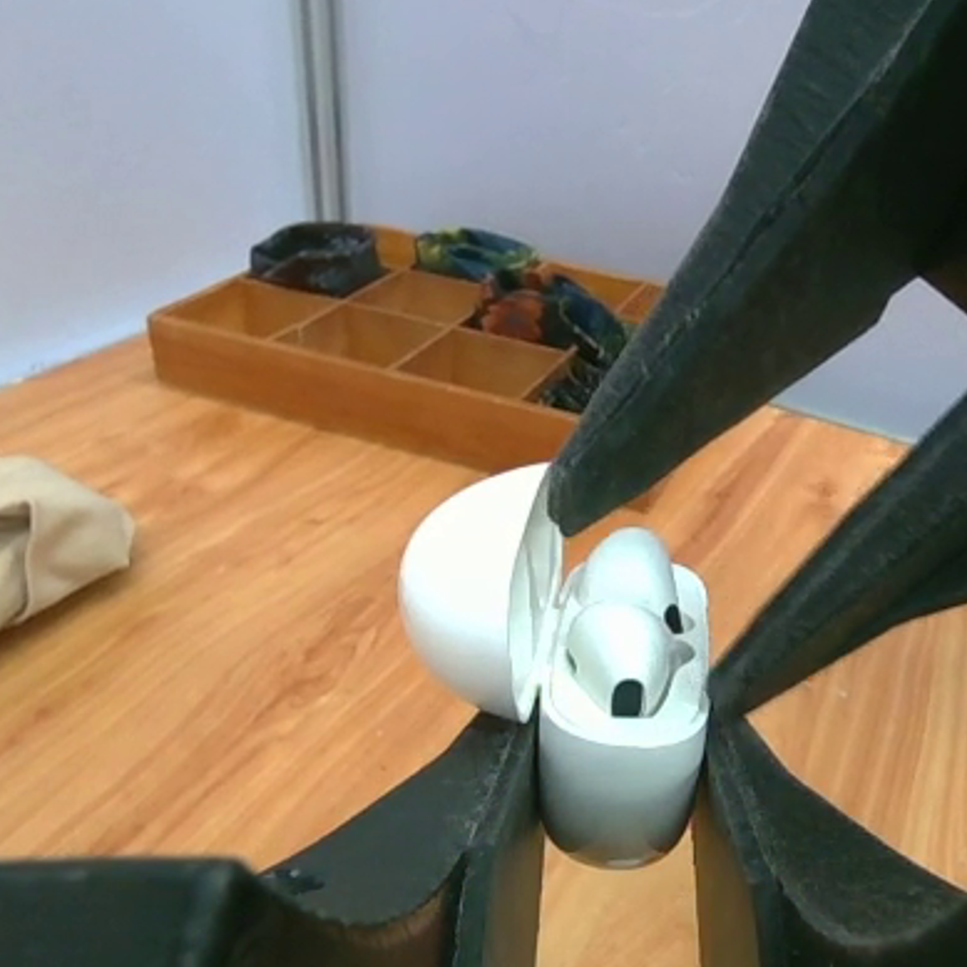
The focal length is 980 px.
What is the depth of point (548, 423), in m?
0.565
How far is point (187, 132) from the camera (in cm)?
72.9
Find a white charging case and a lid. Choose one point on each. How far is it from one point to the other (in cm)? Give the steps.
White charging case: at (490, 607), depth ≈ 10.7 cm
Lid: at (485, 558), depth ≈ 11.0 cm
Difference across the image ≈ 0.6 cm
Depth difference = 11.0 − 10.7 = 0.3 cm
Distance = √(difference across the image² + depth difference²) = √(0.6² + 0.3²) = 0.7 cm
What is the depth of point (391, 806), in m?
0.094
